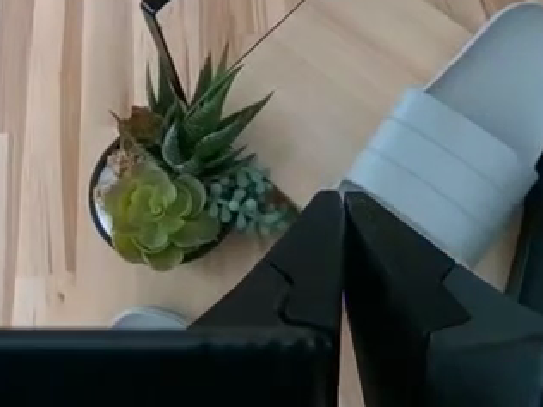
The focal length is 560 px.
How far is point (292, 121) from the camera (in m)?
0.41
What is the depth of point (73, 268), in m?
0.41
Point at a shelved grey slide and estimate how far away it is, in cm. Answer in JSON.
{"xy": [447, 158], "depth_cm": 34.8}
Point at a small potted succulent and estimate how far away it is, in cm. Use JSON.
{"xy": [184, 189], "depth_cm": 35.3}
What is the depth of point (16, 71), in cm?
46.8
